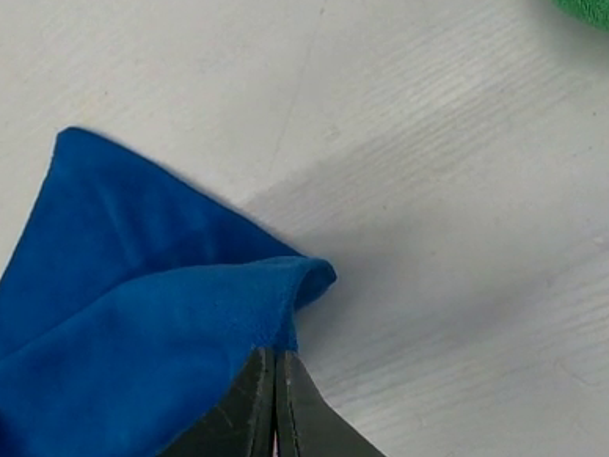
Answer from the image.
closer one? the point at x=306, y=215 / the point at x=322, y=446
Return JSON.
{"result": "point at x=322, y=446"}
Please tell me the depth of the point at x=352, y=250 as seen from the camera. Answer in cm. Roughly is fine. Return JSON.
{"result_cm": 27}
Please determine whether the point at x=231, y=410 is closer to the camera than the point at x=518, y=244. Return JSON.
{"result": true}
